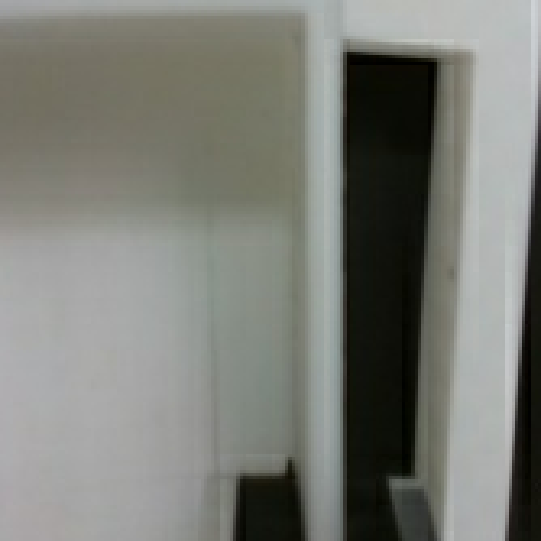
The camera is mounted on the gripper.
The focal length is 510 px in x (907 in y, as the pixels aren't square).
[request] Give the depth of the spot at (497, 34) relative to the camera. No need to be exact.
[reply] About 6 in.
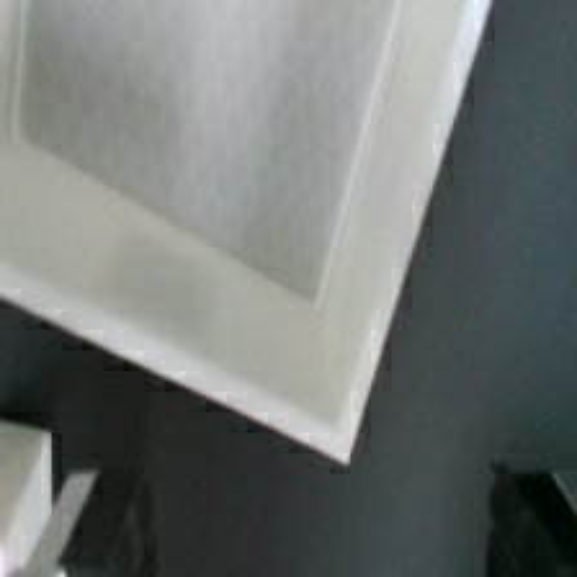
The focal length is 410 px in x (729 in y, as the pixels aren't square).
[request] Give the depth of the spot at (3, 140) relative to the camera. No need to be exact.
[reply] About 5 in.
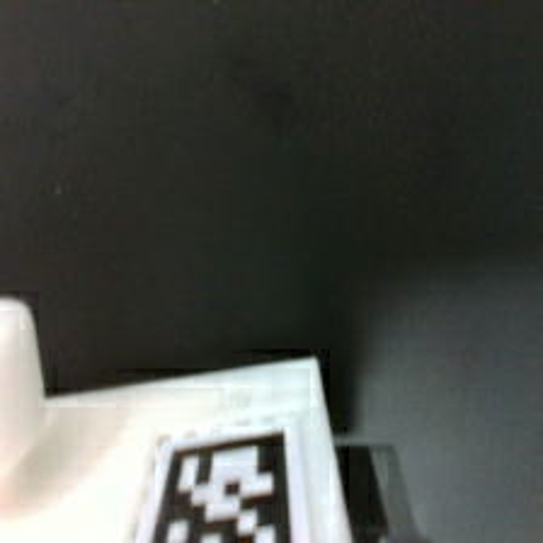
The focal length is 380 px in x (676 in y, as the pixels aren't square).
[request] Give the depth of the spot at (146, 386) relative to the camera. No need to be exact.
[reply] About 3 in.
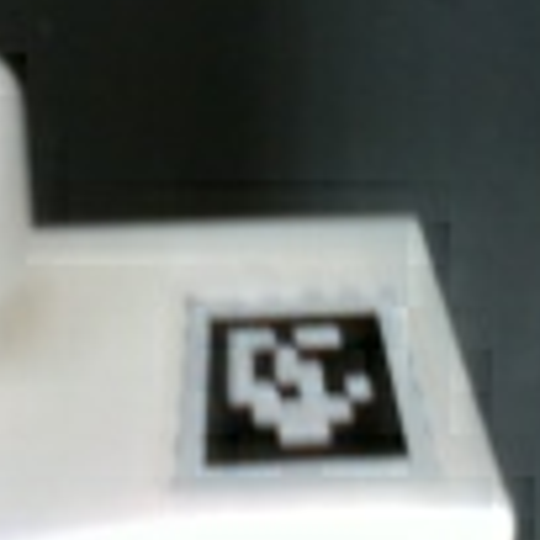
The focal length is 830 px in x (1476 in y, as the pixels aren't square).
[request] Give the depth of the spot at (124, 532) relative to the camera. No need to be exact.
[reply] About 3 in.
